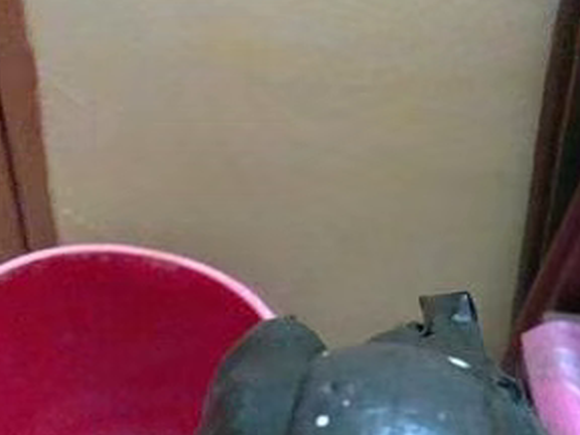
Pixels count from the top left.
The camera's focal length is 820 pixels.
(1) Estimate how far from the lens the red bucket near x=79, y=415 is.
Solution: 815 millimetres.
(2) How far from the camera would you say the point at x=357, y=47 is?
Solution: 662 millimetres.
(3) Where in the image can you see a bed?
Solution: I can't find the bed in this picture.
